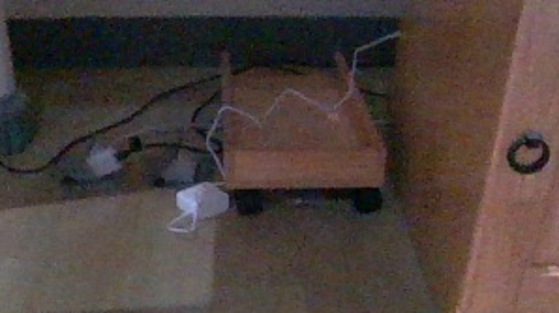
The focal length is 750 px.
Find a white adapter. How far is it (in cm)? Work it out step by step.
Location: (203, 203)
Edge pixels: (175, 217), (222, 190)
Apparent size = sqrt((222 - 175)^2 + (217 - 190)^2) = 54 px
Actual size ≈ 8.8 cm
Depth = focal length * actual size / apparent size = 750 * 8.8 / 54 = 122.2 cm
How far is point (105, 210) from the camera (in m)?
1.198
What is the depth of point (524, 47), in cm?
72.1
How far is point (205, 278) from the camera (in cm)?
104.4
